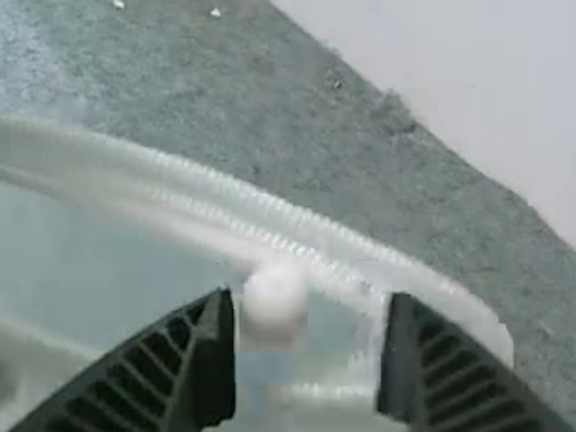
> At what distance from the camera does pixel column 144, row 107 appear (centimetres)? Answer in a sentence.
The image puts pixel column 144, row 107 at a depth of 50.9 cm.
> Work out how far pixel column 374, row 74 is from the camera's viewpoint. Answer in centimetres. Answer in a sentence.
The image puts pixel column 374, row 74 at a depth of 53.0 cm.
> Looking at this photo, what's the depth of pixel column 142, row 412 (centimetres)? Answer in a sentence.
From the lens, pixel column 142, row 412 is about 10.1 cm away.
> If I'm looking through this camera, how far away is pixel column 475, row 263 (centimetres)? Answer in a sentence.
The distance between the lens and pixel column 475, row 263 is 45.3 cm.
> Estimate depth: pixel column 564, row 234. Answer in centimetres. Answer in a sentence.
Pixel column 564, row 234 appears at a camera distance of 46.6 cm.
